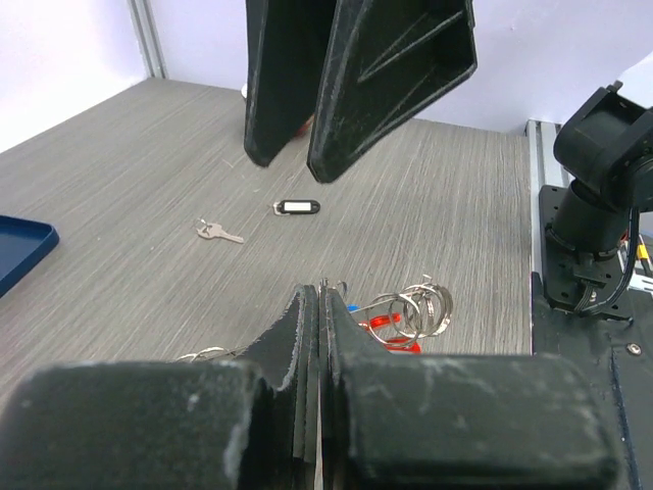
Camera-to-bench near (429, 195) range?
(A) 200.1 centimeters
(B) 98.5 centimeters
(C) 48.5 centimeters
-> (C) 48.5 centimeters
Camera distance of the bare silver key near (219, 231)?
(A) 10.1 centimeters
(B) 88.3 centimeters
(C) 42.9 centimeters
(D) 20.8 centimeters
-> (C) 42.9 centimeters
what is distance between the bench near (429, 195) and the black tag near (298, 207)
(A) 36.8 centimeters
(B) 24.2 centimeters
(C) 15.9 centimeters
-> (C) 15.9 centimeters
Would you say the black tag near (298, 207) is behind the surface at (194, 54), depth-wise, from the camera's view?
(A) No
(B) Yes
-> (A) No
